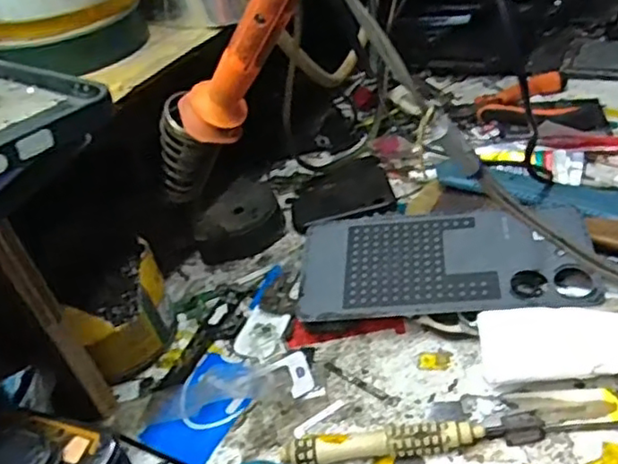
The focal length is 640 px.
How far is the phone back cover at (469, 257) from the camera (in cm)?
36.7
